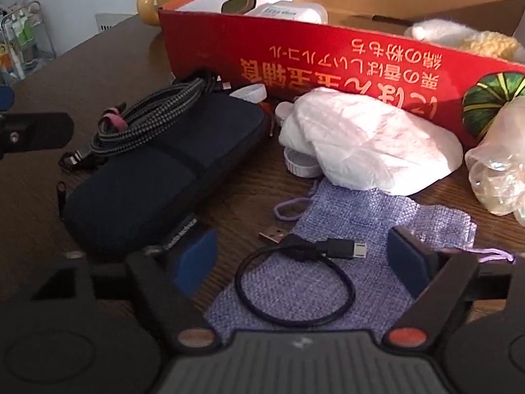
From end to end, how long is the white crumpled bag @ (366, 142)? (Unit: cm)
11

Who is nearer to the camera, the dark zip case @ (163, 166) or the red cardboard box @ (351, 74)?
dark zip case

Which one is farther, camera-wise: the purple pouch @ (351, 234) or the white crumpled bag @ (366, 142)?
white crumpled bag

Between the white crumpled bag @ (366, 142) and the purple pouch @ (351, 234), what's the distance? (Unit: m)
0.06

